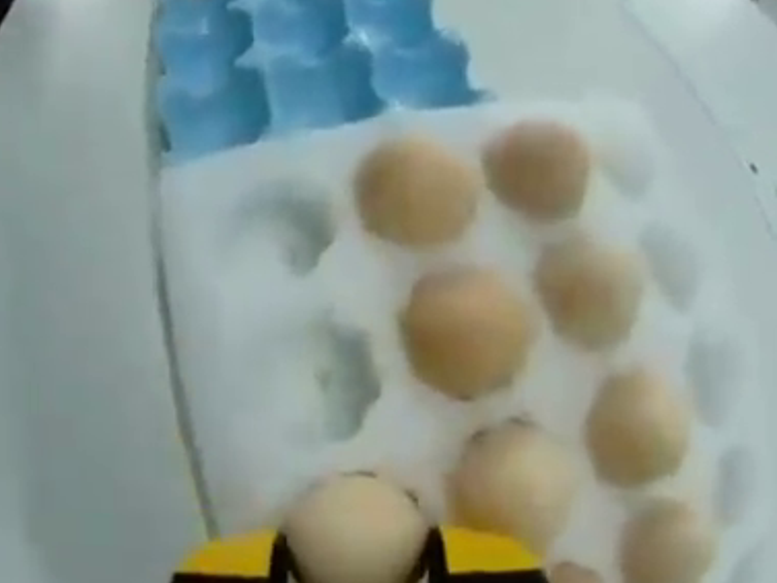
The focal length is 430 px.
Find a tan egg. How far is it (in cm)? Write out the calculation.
Location: (464, 324)
Edges: (408, 302), (525, 360)
Span in the image = sqrt((525 - 408)**2 + (360 - 302)**2) = 131 px
Physical span ~ 4.0 cm
Depth = focal length * physical span / span in the image = 430 * 4.0 / 131 = 13.1 cm
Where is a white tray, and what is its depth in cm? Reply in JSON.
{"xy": [281, 289], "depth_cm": 13.8}
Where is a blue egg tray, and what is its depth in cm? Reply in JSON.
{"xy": [308, 38], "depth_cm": 18.2}
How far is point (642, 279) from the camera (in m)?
0.131
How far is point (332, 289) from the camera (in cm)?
13.8
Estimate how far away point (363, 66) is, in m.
0.166
